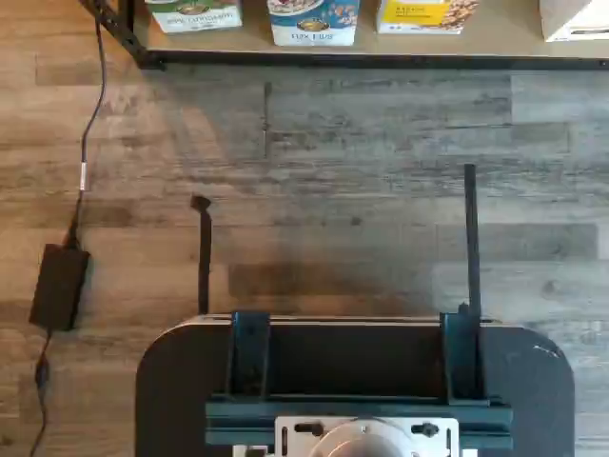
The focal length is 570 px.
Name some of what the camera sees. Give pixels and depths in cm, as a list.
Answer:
- power adapter [59,286]: 98.6 cm

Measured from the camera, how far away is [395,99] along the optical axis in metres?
0.998

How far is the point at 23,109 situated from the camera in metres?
1.013

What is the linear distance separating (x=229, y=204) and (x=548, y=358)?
1.884 feet

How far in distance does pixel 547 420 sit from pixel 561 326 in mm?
377

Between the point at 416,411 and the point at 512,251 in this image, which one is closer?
the point at 416,411

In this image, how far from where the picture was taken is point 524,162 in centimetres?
99.2

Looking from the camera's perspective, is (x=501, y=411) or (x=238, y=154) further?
(x=238, y=154)

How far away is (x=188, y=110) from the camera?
100.3 cm

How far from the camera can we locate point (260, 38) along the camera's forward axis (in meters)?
0.923

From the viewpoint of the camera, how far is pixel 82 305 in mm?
998

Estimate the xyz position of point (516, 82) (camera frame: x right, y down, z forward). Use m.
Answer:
(0.352, -0.270, 0.999)

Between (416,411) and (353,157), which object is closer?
(416,411)

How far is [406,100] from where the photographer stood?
99.7 centimetres

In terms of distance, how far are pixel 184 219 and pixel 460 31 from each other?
0.549 meters

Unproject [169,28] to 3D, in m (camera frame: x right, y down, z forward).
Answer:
(-0.222, -0.327, 0.898)

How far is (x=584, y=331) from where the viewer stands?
979 millimetres

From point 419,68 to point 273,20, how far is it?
11.35 inches
